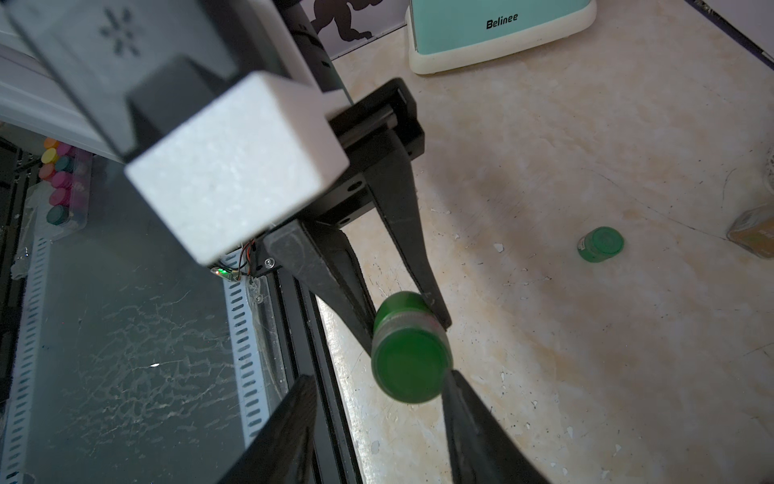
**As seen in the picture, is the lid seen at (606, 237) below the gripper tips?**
no

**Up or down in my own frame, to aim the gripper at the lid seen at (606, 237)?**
down

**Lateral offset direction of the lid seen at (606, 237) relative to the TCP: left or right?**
right

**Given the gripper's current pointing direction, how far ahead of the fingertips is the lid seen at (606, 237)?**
216 mm

